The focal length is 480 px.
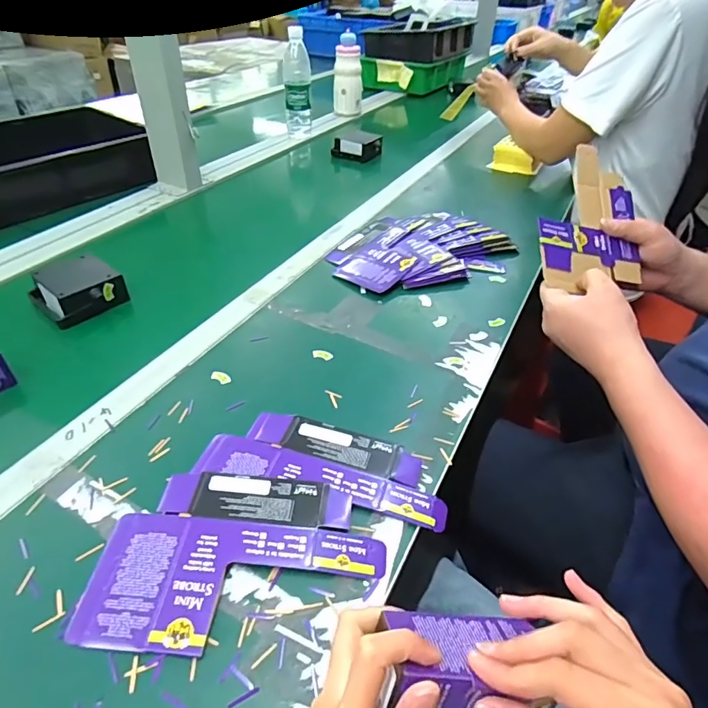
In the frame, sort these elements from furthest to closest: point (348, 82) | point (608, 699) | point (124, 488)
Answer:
point (348, 82) → point (124, 488) → point (608, 699)

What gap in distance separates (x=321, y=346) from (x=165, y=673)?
0.344 metres

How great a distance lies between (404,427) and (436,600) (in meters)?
0.166

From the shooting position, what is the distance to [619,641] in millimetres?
242

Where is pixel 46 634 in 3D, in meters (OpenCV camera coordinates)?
(-0.210, 0.191, 0.324)

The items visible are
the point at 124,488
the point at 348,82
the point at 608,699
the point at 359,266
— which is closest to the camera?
the point at 608,699

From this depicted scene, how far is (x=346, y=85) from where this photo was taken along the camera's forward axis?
4.128 feet

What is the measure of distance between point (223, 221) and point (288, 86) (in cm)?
37.1

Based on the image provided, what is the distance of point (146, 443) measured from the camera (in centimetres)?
44.4

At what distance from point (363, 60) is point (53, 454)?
5.051 ft

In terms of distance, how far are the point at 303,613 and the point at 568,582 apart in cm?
18.0

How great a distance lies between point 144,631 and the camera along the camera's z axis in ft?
1.058

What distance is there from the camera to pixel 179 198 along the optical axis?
873 mm

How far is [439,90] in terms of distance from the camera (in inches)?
61.22

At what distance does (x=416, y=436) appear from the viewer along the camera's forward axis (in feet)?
1.524

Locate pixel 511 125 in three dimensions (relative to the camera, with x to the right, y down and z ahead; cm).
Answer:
(33.3, -48.5, 100.9)

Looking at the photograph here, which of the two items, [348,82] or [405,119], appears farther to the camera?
[405,119]

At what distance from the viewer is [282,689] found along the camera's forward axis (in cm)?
30.5

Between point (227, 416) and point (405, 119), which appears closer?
point (227, 416)

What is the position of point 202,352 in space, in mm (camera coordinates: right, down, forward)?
(-176, -2, 551)

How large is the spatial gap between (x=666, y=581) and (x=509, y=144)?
0.848 meters

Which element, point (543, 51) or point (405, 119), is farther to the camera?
point (405, 119)

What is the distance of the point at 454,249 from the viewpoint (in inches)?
28.54
